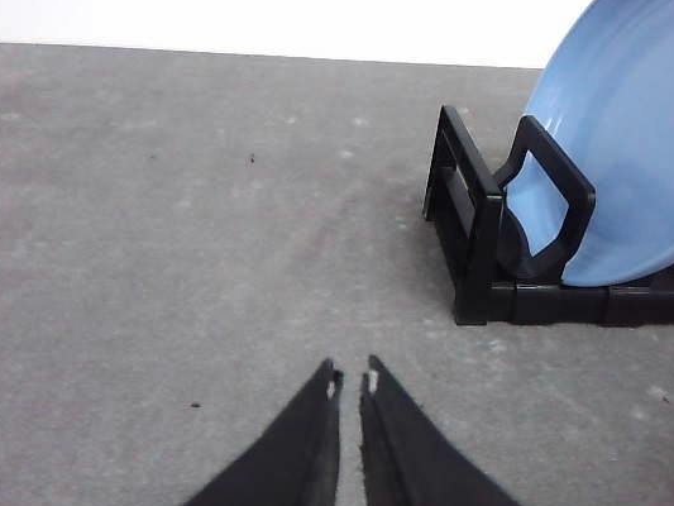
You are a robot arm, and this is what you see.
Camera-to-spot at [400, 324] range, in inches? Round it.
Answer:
12 in
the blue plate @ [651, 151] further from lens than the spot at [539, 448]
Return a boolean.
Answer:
true
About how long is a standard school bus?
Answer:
Around 10 to 14 metres
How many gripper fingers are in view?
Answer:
Two fingers
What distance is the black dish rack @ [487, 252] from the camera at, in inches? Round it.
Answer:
11 in
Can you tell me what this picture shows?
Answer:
A robot gripper points across a mostly bare grey surface, with a light blue plate standing in a black rack on the right.
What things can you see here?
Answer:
I can see a blue plate, a black rack, a grey surface and the dark tips of a gripper.
